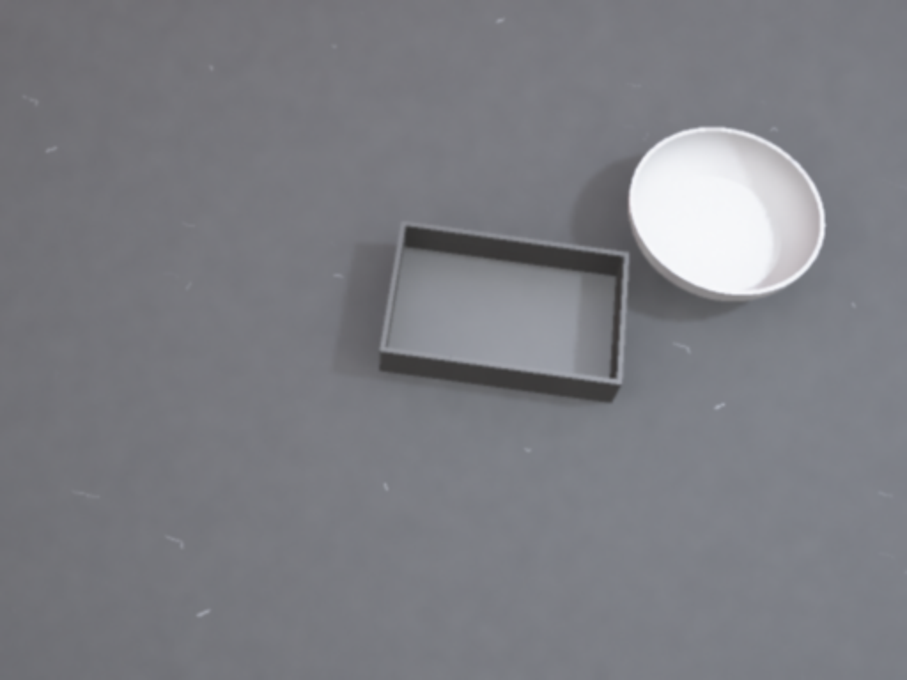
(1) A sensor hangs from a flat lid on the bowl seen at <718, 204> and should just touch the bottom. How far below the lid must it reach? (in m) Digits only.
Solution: 0.02
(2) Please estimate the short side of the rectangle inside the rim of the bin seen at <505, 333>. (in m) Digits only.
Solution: 0.07
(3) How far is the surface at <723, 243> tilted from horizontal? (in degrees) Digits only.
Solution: 0
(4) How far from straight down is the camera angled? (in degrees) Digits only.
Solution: 26
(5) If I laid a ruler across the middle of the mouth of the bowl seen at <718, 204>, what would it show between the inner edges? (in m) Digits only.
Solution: 0.09
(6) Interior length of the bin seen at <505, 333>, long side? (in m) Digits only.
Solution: 0.11
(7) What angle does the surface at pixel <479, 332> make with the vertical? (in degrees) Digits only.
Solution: 90
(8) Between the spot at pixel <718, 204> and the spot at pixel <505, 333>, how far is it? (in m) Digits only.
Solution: 0.14
